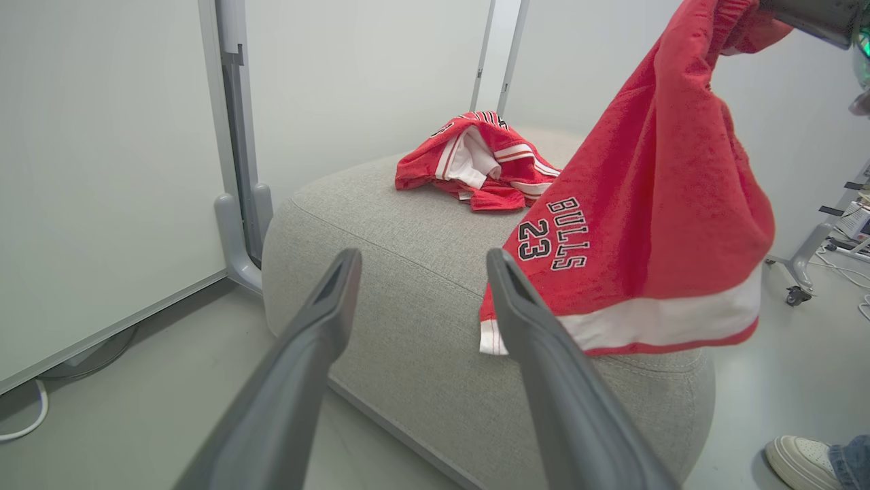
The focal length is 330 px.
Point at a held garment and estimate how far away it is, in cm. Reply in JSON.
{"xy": [645, 204], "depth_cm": 22.3}
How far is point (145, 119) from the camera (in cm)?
46.3
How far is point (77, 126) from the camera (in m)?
0.398
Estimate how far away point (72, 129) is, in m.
0.395
